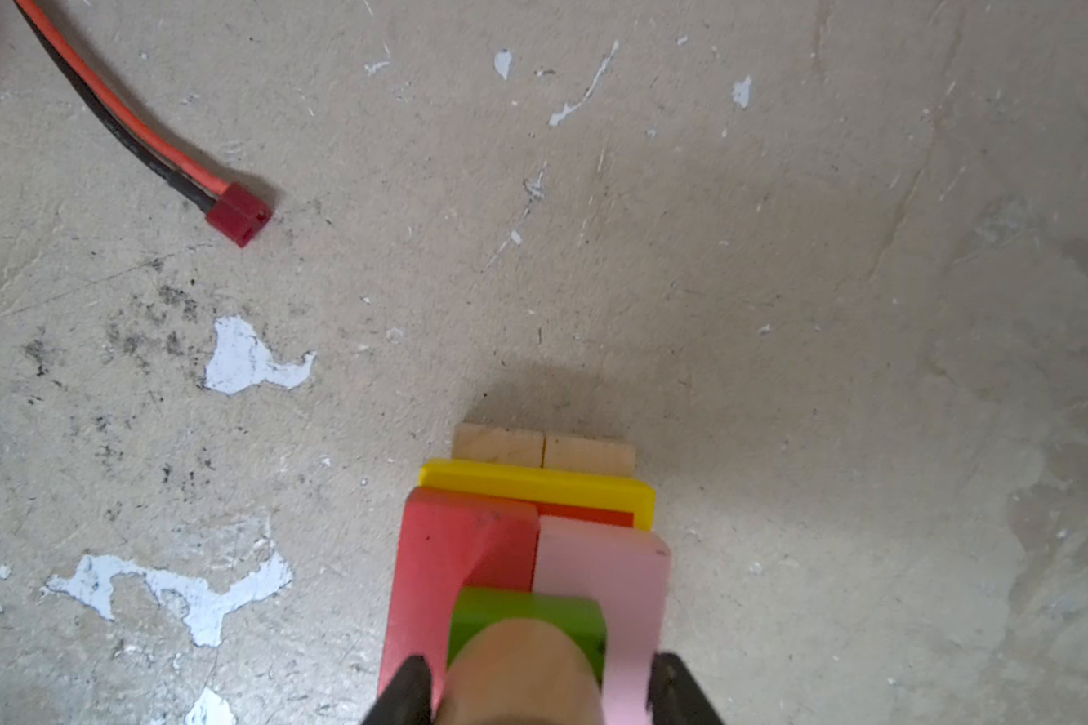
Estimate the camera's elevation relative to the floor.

roughly 163 millimetres

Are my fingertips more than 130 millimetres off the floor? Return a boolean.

false

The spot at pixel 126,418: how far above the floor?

roughly 0 millimetres

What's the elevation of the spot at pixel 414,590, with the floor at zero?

roughly 45 millimetres

